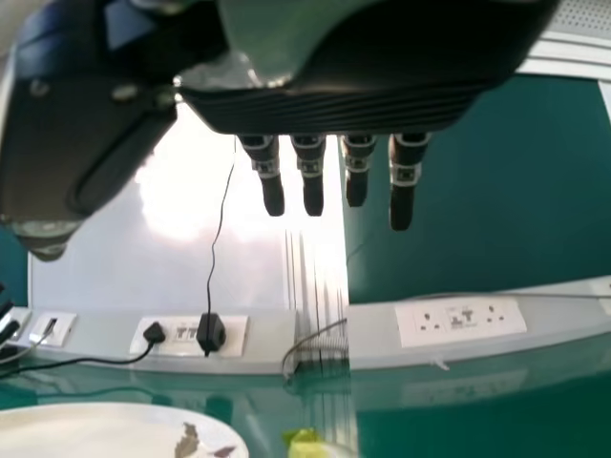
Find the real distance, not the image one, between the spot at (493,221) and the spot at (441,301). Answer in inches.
7.2 in
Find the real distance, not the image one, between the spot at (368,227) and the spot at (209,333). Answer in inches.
13.2 in
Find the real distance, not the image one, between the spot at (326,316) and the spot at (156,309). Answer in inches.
13.4 in
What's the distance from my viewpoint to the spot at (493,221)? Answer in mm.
635 mm
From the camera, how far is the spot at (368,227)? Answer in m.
0.661 m
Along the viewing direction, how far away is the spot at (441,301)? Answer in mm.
598 mm
